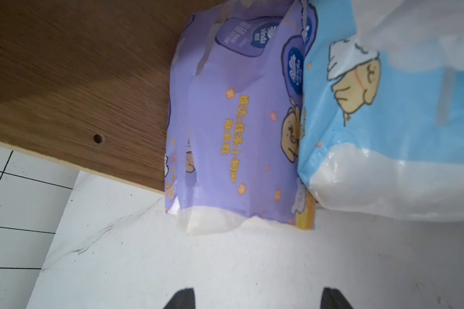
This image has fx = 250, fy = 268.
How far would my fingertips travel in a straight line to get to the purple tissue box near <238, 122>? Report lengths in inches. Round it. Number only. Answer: 3
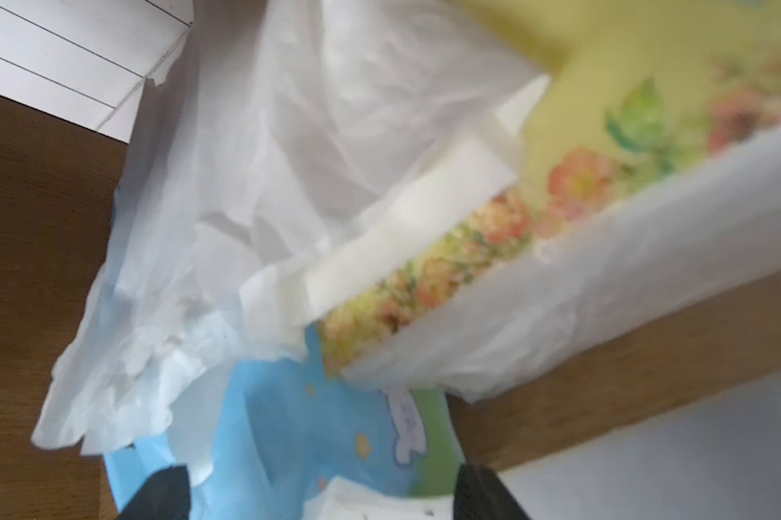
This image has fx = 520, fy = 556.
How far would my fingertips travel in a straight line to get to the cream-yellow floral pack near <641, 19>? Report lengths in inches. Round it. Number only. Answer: 3
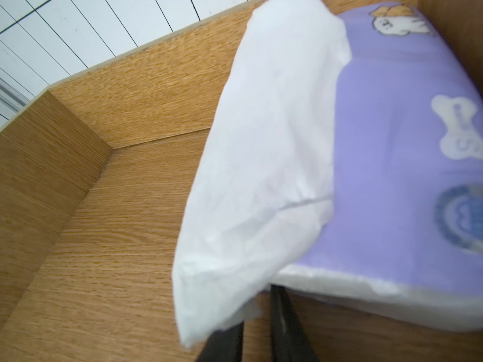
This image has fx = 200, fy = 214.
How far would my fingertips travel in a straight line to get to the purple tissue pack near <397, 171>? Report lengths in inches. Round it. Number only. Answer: 3
